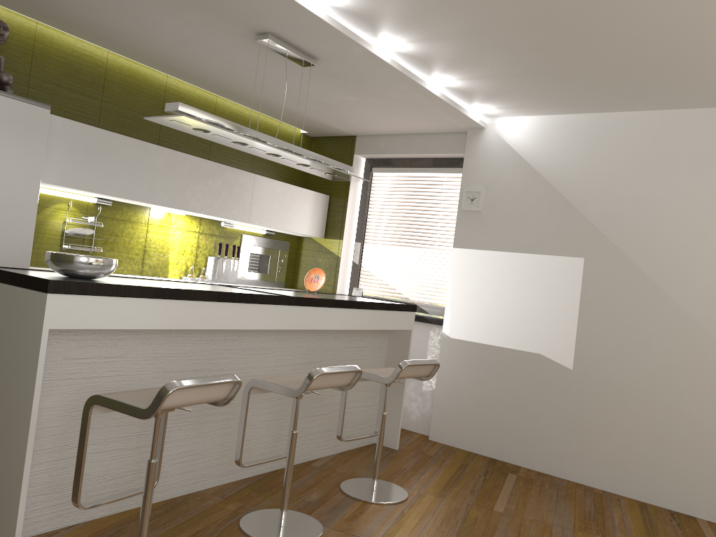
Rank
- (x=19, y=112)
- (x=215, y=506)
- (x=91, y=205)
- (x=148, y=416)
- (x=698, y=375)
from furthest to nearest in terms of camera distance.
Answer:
(x=91, y=205)
(x=698, y=375)
(x=19, y=112)
(x=215, y=506)
(x=148, y=416)

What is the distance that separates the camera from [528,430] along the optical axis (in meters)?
4.78

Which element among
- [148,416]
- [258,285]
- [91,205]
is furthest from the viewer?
[258,285]

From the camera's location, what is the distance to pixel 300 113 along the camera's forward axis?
216 inches

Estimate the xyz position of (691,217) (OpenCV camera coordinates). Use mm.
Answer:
(2292, -349, 4266)

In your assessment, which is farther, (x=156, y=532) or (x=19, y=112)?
(x=19, y=112)

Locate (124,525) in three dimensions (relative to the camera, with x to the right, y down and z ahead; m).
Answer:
(-1.10, 1.21, 2.92)

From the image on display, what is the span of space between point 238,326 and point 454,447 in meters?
2.57

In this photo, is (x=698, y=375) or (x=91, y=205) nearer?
(x=698, y=375)

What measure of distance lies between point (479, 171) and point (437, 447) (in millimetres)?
2302

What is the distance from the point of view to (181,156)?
4.70 metres

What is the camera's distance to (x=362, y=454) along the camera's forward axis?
4.56m

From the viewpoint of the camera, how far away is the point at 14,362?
254 centimetres

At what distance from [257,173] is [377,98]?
5.22ft

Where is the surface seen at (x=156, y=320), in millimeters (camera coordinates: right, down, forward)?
(-932, 241, 2874)

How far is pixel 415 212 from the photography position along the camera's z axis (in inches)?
231

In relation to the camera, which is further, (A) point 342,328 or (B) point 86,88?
(B) point 86,88

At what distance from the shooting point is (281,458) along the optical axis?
330cm

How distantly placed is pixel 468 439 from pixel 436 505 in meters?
1.42

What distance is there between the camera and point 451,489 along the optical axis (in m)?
4.04

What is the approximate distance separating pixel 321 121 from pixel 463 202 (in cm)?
152

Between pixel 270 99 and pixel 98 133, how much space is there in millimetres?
1525

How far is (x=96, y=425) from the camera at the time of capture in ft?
9.51
